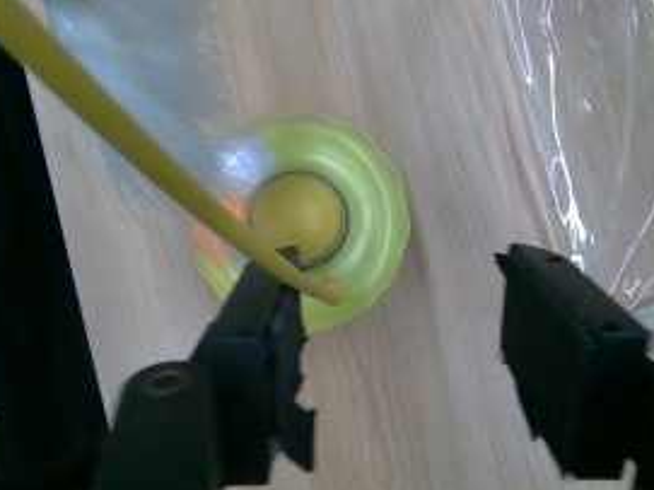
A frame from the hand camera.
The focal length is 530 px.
line length the surface at (380, 312) to the surface at (160, 230): 111 mm.
estimated depth of the surface at (380, 312): 257 mm.
camera depth of the surface at (505, 411): 260 mm.
point-to-point distance the surface at (452, 264)–the surface at (505, 411): 80 mm.
